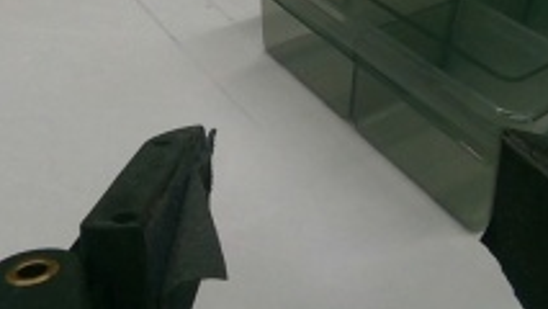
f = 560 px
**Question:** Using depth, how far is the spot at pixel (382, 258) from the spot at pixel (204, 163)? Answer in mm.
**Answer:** 83

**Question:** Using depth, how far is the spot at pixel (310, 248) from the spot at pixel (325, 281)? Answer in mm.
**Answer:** 13

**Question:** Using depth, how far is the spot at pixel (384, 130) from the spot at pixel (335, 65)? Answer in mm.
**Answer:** 30

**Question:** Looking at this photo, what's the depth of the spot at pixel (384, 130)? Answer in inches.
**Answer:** 7.6

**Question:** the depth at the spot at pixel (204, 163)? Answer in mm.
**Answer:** 105

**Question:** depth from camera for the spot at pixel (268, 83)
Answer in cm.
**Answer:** 23.1

